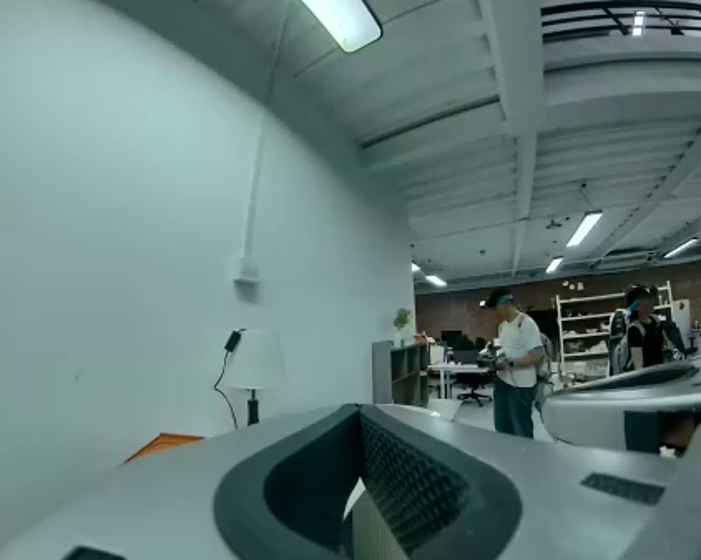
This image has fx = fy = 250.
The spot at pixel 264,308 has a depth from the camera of 0.99 m.
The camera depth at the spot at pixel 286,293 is 1.10 m.
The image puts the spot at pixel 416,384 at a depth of 1.97 m.
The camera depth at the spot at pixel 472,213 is 3.02 m.
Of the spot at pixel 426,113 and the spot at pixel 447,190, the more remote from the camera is the spot at pixel 447,190.
